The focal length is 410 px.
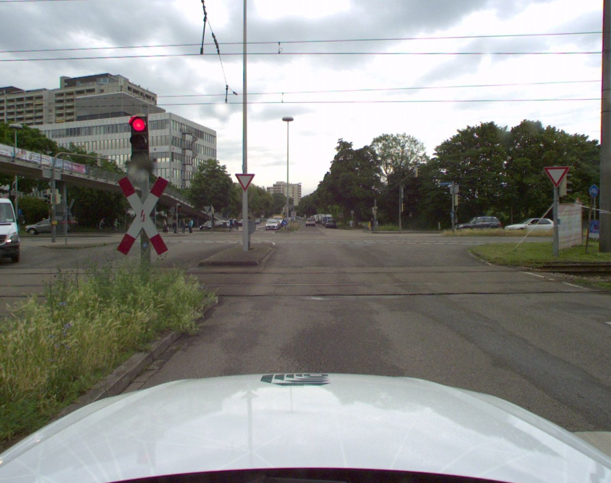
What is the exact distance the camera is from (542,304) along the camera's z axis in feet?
24.1

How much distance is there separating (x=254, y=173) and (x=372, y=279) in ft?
27.8

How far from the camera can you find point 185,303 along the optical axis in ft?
19.5

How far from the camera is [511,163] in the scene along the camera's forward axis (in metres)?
51.9

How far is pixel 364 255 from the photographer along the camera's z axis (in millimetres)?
15867

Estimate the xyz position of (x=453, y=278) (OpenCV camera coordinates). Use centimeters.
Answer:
(375, 89, 1071)

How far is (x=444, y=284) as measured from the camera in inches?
381

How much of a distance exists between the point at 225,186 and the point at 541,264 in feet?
136

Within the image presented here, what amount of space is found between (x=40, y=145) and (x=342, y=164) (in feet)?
143

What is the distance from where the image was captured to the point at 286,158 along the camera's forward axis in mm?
52394

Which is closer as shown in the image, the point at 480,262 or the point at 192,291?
the point at 192,291

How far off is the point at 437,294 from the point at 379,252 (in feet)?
28.7

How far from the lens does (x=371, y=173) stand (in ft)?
213

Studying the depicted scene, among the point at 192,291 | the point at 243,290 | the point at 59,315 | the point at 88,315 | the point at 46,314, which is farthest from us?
the point at 243,290

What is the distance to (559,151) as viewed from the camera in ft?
172

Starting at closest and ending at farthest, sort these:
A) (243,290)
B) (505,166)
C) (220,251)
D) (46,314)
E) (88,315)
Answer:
(46,314), (88,315), (243,290), (220,251), (505,166)

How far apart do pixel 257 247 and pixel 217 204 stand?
1326 inches

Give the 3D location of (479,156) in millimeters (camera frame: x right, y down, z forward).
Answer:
(21843, -10595, 52339)

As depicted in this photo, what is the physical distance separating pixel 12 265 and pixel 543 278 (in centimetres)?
1630

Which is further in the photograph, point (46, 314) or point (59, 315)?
point (46, 314)

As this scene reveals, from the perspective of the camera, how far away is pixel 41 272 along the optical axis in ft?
39.1

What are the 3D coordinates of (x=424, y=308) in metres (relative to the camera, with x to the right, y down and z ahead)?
(1.98, 1.09, 7.10)

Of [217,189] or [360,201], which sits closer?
[217,189]
